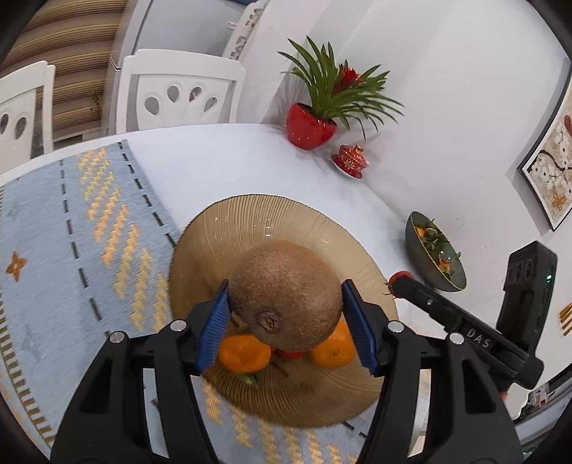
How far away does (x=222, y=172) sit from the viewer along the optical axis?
0.393 m

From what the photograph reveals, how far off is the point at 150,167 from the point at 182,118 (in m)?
0.263

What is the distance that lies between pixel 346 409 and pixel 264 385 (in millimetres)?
84

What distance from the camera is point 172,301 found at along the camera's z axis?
0.141 meters

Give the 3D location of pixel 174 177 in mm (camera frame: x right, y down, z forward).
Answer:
(-183, -85, 326)

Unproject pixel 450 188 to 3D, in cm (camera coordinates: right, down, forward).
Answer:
(50.5, -12.4, 53.2)

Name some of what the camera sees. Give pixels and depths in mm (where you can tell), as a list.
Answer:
- blue patterned runner (72, 250)
- brown fuzzy kiwi (285, 298): 90 mm
- ribbed tan fruit plate (250, 221): 274 mm

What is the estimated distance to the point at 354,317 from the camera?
0.290 feet

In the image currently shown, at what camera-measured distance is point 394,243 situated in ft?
1.758

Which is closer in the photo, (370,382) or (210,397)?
(210,397)

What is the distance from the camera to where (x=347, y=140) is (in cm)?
69.5

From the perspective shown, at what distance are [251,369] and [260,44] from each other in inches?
32.57

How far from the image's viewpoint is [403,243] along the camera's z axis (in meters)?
0.563

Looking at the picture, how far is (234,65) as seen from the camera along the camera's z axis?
1.608ft

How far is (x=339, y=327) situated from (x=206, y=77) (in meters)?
0.629

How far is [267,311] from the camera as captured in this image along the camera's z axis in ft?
0.300

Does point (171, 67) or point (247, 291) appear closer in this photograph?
point (247, 291)

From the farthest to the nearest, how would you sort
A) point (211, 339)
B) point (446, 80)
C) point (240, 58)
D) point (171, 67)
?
point (240, 58) → point (446, 80) → point (171, 67) → point (211, 339)
